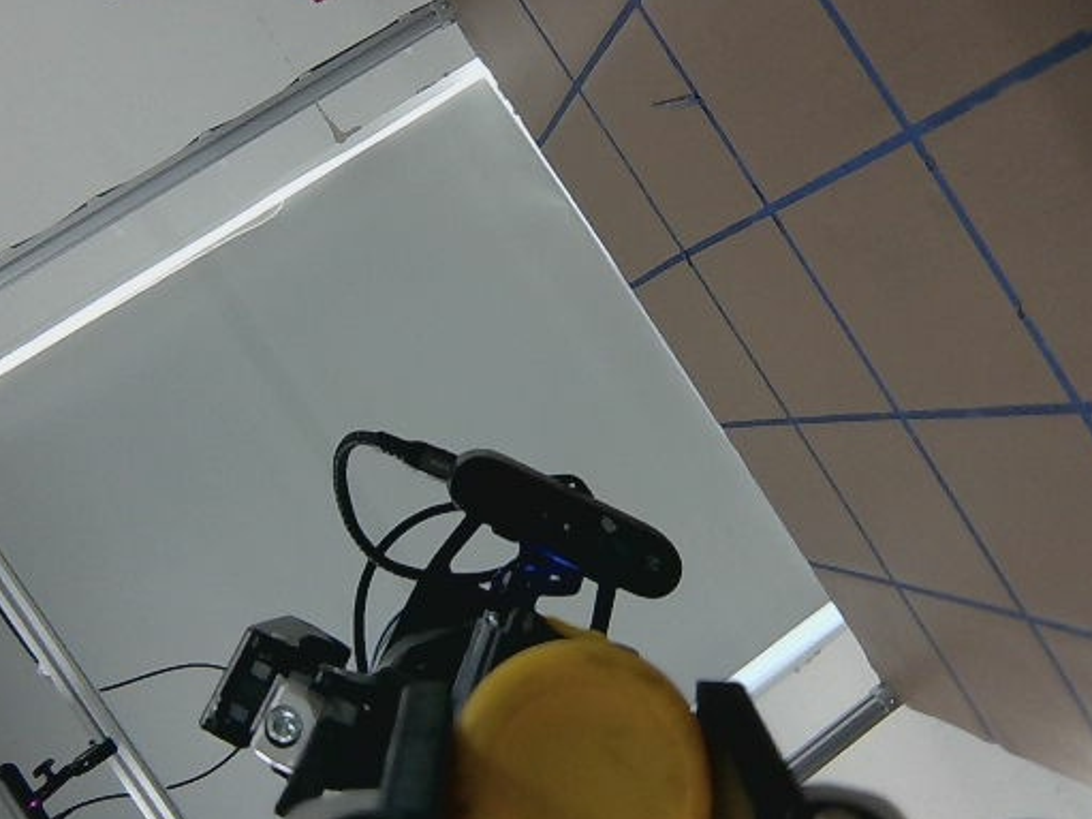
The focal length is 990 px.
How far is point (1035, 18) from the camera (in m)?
0.570
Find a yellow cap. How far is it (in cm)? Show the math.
Position in the image: (584, 770)
Opposite edges: (456, 766), (706, 766)
Size in the image = 706 - 456 = 250 px
Actual size ~ 3.5 cm
Depth = focal length * actual size / size in the image = 990 * 3.5 / 250 = 13.9 cm
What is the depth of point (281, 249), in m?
2.123
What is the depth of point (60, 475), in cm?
207.1
